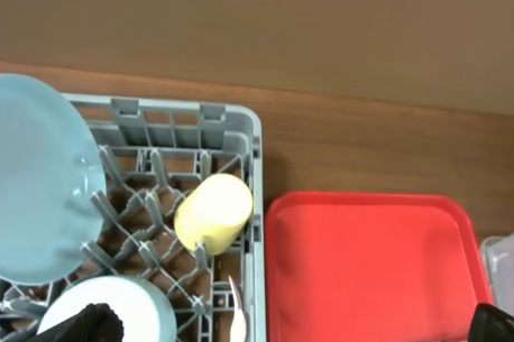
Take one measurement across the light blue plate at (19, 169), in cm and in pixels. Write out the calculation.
Actual size ≈ 18.2 cm
Edges: (20, 75), (20, 283)
Size in the image = 283 - 75 = 208 px
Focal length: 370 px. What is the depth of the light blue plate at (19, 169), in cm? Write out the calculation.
Distance = focal length · actual size / size in the image = 370 · 18.2 / 208 = 32.4 cm
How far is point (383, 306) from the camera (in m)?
0.46
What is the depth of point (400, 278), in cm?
48.1
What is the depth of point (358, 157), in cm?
55.3
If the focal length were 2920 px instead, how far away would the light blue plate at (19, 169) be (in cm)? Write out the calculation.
Distance = focal length · actual size / size in the image = 2920 · 18.2 / 208 = 255.5 cm
